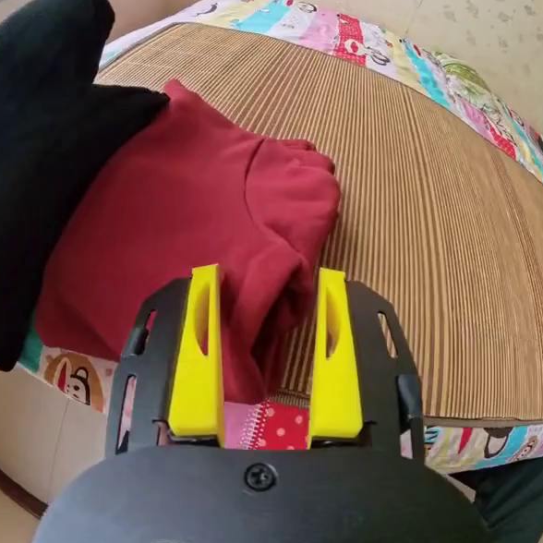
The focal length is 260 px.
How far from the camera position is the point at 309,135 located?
448 mm

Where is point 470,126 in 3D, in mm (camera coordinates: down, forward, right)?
(-533, 702, 729)

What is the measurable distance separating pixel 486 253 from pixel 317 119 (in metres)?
0.441

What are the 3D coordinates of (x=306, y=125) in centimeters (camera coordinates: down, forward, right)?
(-28.6, 46.3, 6.7)

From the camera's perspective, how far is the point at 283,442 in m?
0.236

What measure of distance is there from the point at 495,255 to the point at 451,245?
6.08 inches

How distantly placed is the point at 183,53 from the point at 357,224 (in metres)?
0.642

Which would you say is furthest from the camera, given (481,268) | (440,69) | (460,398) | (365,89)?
(440,69)

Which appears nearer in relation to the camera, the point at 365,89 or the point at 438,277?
the point at 438,277

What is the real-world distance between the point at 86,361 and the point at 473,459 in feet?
1.818

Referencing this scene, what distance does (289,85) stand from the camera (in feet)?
1.709

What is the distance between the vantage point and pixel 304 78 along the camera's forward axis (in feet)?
1.805

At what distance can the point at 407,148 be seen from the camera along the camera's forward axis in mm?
500

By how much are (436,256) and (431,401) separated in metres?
0.230

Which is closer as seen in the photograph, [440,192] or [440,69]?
[440,192]

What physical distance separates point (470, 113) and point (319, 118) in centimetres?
89.8

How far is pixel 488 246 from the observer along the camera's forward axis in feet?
1.431

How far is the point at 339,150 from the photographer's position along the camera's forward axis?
443mm

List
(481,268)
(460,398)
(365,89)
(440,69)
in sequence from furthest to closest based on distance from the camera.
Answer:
(440,69) → (365,89) → (481,268) → (460,398)

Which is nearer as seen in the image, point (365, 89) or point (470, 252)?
point (470, 252)

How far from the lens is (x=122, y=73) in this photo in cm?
45.4

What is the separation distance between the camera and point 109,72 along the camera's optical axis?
45.0 centimetres

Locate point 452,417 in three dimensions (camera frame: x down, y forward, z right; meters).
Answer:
(0.201, 0.274, 0.250)
